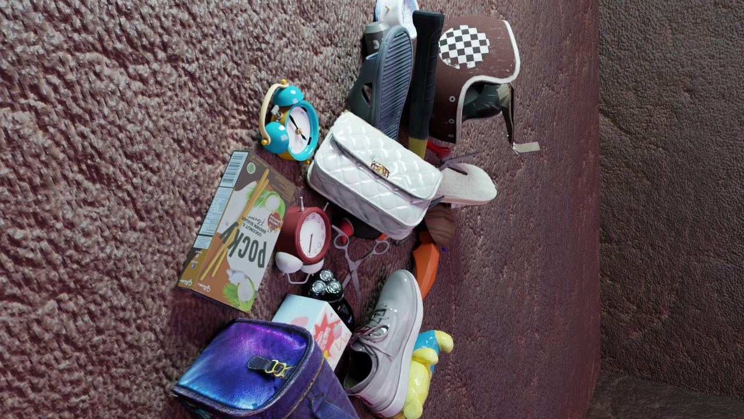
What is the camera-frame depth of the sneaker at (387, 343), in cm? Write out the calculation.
Edge pixels: (403, 269), (373, 413)
True size parallel to the image plane ≈ 26.0 cm
Size in the image = √((403 - 373)² + (413 - 269)²) = 147 px
Focal length ≈ 530 px
Distance from the camera = focal length · true size / size in the image = 530 · 26.0 / 147 = 93.7 cm
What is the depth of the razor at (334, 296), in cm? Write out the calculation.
Edge pixels: (306, 283), (355, 321)
True size parallel to the image plane ≈ 9.8 cm
Size in the image = √((355 - 306)² + (321 - 283)²) = 62 px
Distance from the camera = focal length · true size / size in the image = 530 · 9.8 / 62 = 83.8 cm
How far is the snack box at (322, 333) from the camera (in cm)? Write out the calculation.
Edge pixels: (283, 299), (344, 348)
True size parallel to the image plane ≈ 11.5 cm
Size in the image = √((344 - 283)² + (348 - 299)²) = 78 px
Distance from the camera = focal length · true size / size in the image = 530 · 11.5 / 78 = 78.1 cm
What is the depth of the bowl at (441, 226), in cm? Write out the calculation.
Edge pixels: (440, 202), (440, 247)
True size parallel to the image plane ≈ 9.5 cm
Size in the image = 247 - 202 = 45 px
Distance from the camera = focal length · true size / size in the image = 530 · 9.5 / 45 = 111.9 cm
